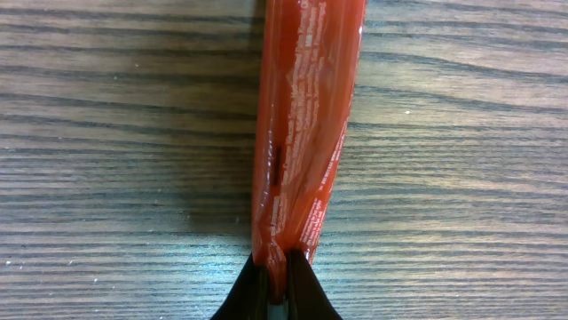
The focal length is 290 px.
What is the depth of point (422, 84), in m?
0.084
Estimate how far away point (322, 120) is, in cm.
8.0
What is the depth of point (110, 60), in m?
0.076
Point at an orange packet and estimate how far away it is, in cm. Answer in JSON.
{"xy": [314, 27], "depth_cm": 7.3}
